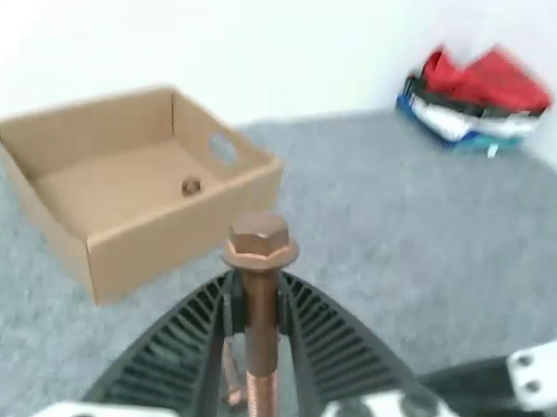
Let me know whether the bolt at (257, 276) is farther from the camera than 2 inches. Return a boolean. True
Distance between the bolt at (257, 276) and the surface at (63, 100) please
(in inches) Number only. 17.2
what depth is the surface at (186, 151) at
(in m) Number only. 0.500
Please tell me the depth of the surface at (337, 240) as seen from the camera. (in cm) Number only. 42.9
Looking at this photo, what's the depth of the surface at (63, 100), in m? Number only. 0.457
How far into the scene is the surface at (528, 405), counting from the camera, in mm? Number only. 147
